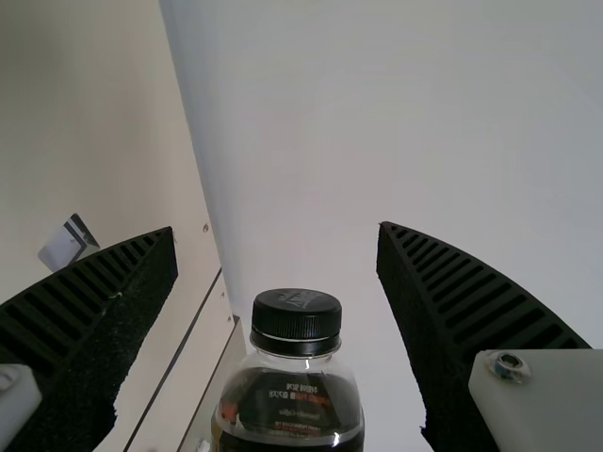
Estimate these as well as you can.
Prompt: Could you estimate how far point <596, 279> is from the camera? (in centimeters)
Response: Around 52.5 centimeters.

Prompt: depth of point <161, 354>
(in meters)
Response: Around 0.605 meters.

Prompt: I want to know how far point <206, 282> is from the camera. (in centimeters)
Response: Around 71.0 centimeters.

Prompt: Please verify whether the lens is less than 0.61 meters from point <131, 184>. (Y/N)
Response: Y.

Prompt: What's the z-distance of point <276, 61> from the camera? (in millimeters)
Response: Around 437 millimeters.

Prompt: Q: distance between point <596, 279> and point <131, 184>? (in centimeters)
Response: Around 64.1 centimeters.

